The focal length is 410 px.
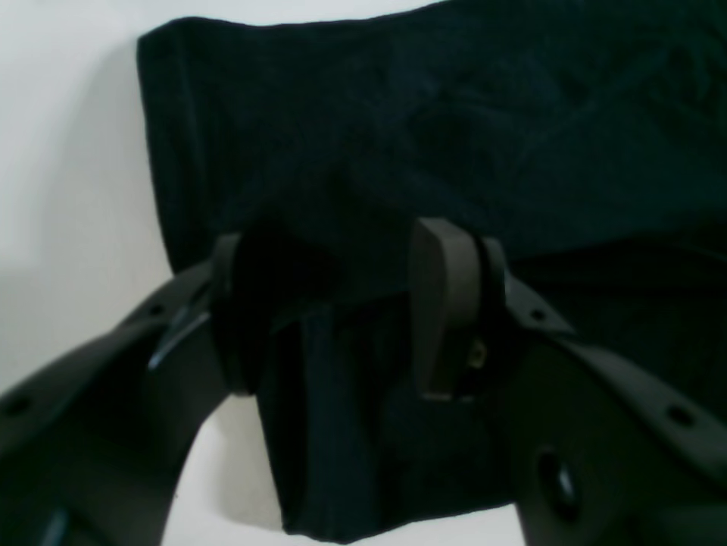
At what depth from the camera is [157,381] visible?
72 mm

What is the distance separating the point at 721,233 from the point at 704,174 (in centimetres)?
2.6

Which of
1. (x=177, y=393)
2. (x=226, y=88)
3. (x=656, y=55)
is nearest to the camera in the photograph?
(x=177, y=393)

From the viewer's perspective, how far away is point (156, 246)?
0.15 metres

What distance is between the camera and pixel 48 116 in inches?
5.87

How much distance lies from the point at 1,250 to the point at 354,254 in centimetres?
13.2

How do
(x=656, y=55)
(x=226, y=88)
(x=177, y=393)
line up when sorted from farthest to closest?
(x=656, y=55), (x=226, y=88), (x=177, y=393)

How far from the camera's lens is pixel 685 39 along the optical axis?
186 millimetres

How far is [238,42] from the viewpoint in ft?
0.47

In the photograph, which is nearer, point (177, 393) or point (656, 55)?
point (177, 393)

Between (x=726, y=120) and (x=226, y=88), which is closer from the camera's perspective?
(x=226, y=88)

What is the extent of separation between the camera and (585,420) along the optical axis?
0.221 ft

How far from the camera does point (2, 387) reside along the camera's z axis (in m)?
0.15

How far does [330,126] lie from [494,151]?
60 millimetres

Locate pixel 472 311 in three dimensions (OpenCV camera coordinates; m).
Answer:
(0.022, 0.008, 0.086)

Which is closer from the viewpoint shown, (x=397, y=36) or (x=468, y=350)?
(x=468, y=350)

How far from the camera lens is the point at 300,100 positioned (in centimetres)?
13.5

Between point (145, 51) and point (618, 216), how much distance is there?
0.590ft

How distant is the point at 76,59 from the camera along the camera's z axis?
15.1 centimetres

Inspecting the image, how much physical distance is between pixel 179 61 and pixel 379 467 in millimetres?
164

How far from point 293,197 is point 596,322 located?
0.458ft

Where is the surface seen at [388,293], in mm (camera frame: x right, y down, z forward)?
(8, 7, 137)

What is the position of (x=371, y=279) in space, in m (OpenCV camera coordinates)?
(0.002, 0.002, 0.134)
